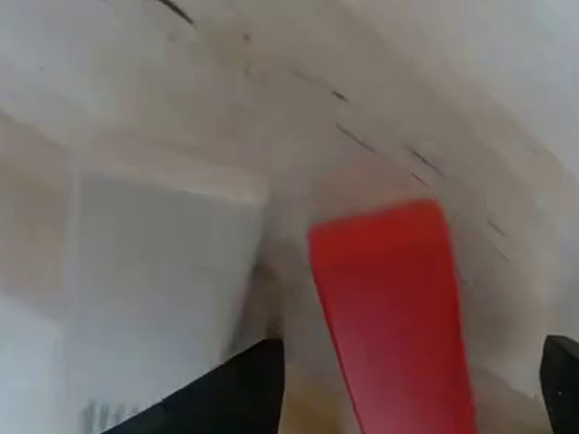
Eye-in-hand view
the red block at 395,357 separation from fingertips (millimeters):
14
